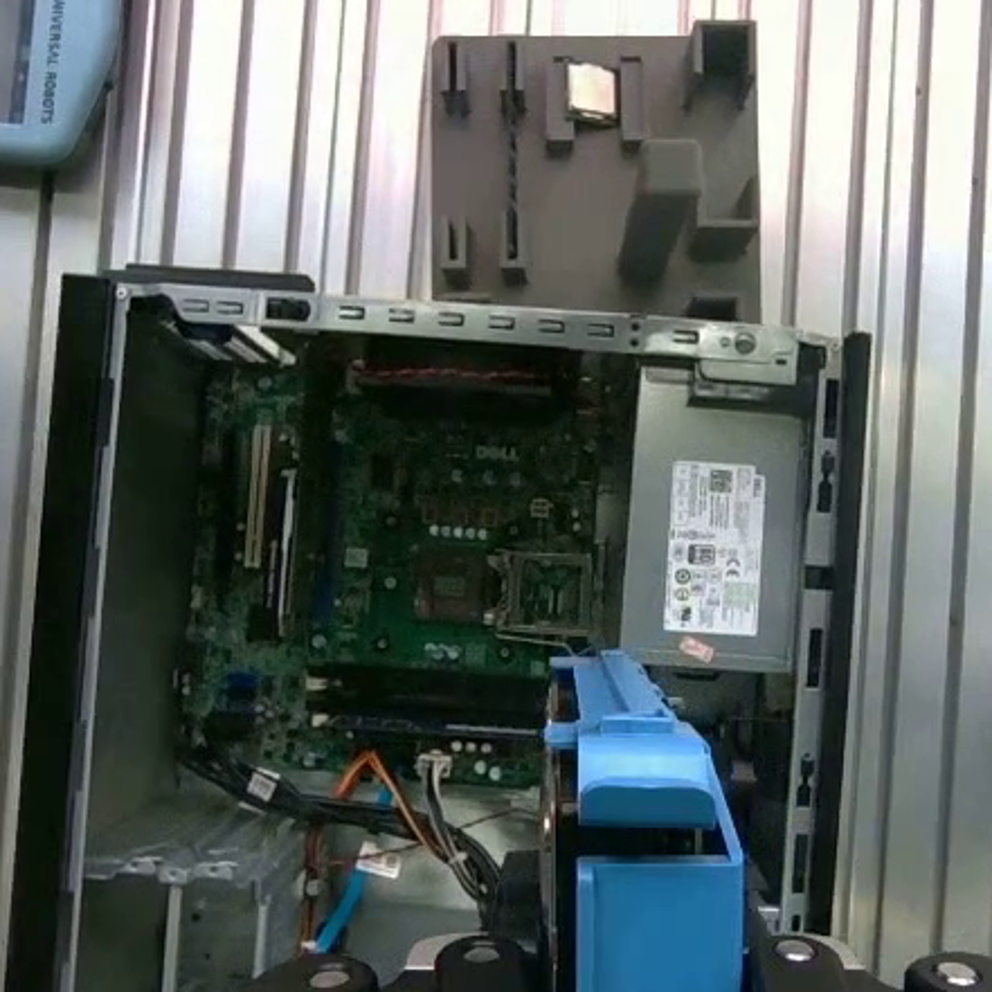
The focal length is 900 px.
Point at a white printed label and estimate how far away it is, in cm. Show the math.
Position in the image: (716, 500)
Edges: (710, 632), (719, 463)
Apparent span = sqrt((719 - 710)^2 + (632 - 463)^2) = 169 px
Physical span: about 7.7 cm
Distance = focal length * physical span / apparent span = 900 * 7.7 / 169 = 41.0 cm
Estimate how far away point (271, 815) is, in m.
0.501
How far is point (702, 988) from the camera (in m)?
0.112
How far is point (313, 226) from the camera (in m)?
0.568
